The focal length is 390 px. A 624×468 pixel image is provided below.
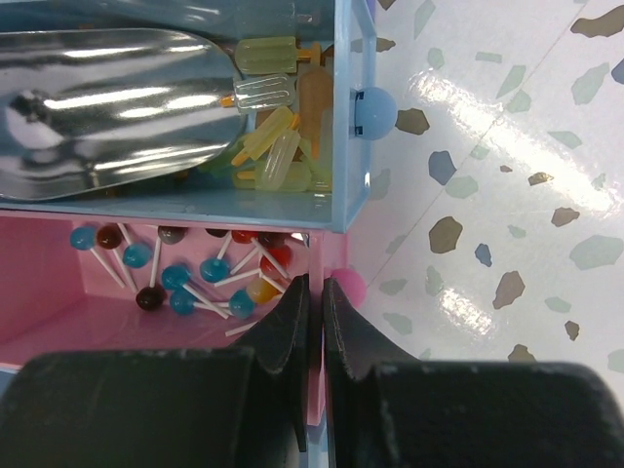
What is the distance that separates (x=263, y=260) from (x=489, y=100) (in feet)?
0.423

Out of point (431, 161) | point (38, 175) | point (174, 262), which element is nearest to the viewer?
point (38, 175)

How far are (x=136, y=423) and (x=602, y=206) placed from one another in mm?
195

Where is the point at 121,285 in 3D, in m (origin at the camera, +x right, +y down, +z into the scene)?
(-0.117, 0.027, 0.225)

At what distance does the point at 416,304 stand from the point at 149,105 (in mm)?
155

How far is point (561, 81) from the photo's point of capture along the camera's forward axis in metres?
0.157

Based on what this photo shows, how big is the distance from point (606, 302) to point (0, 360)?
28.3 centimetres

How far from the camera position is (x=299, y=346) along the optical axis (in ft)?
0.268

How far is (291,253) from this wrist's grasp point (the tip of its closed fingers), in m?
0.051

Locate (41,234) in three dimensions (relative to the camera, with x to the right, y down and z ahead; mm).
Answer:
(-148, -3, 201)

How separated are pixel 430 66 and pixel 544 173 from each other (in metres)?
0.069

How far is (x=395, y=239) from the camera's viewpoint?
19.2 centimetres

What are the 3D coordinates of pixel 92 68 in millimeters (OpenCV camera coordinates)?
(-89, -67, 148)

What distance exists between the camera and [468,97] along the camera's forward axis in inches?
6.56

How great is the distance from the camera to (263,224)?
0.121m

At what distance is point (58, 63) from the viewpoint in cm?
14.5

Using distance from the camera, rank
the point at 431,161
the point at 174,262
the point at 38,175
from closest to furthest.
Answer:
the point at 38,175
the point at 431,161
the point at 174,262

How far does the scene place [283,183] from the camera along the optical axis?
0.175 m

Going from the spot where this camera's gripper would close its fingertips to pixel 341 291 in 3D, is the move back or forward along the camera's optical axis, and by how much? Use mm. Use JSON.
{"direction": "back", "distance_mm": 24}

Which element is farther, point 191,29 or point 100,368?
point 191,29

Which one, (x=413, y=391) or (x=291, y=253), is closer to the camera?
(x=413, y=391)

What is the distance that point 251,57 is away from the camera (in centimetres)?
15.9

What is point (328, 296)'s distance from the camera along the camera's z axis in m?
0.118

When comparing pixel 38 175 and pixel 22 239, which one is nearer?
pixel 38 175

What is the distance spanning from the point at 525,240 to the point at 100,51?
0.646 ft

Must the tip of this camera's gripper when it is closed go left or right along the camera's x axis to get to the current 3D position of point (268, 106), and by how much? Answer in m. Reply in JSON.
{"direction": "left", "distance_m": 0.020}

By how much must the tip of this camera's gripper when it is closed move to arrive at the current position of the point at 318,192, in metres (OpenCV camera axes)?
(0.001, -0.039, 0.019)
